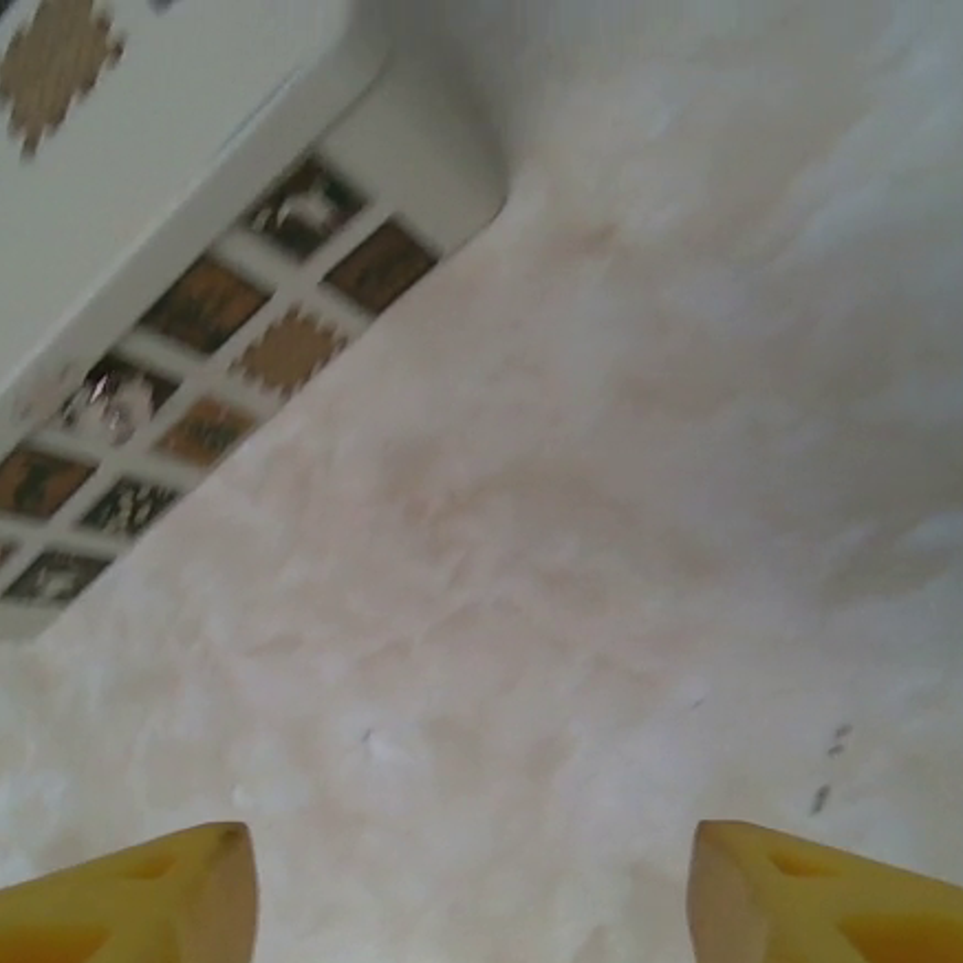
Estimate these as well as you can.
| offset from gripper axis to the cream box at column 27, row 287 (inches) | 4 to the left; 1 up |
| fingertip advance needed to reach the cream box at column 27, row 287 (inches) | 6 |
